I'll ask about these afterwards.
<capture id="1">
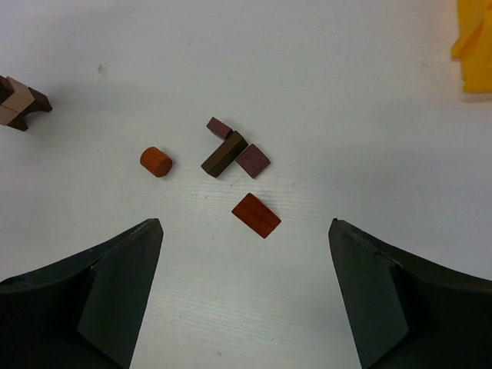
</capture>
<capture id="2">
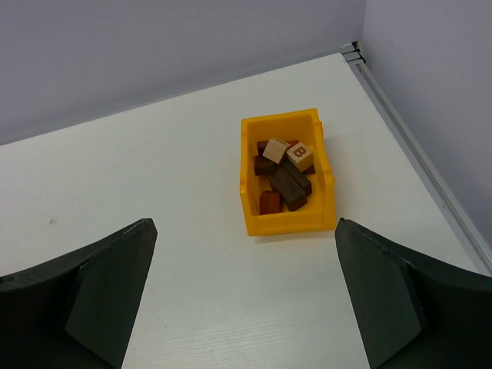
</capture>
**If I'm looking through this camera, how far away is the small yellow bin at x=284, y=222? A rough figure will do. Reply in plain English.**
The camera sees the small yellow bin at x=284, y=222 at a depth of 41 cm.

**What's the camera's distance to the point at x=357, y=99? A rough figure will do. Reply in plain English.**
The point at x=357, y=99 has a depth from the camera of 55 cm.

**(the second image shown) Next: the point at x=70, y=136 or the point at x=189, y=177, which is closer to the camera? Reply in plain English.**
Between the point at x=70, y=136 and the point at x=189, y=177, the one more in the foreground is the point at x=189, y=177.

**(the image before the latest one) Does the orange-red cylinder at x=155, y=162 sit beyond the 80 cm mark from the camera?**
no

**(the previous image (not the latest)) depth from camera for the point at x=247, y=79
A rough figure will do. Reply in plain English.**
The distance from the camera to the point at x=247, y=79 is 39 cm.

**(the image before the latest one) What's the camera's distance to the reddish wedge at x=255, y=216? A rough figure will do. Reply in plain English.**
Along the camera's viewing axis, the reddish wedge at x=255, y=216 is 34 cm out.

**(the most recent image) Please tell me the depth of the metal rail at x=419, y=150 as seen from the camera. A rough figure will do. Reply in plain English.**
Along the camera's viewing axis, the metal rail at x=419, y=150 is 48 cm out.

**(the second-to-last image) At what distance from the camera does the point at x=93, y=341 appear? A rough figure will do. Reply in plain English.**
Measured from the camera, the point at x=93, y=341 is 8 cm away.

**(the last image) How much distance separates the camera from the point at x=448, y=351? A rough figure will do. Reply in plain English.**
The distance from the camera to the point at x=448, y=351 comes out to 7 cm.

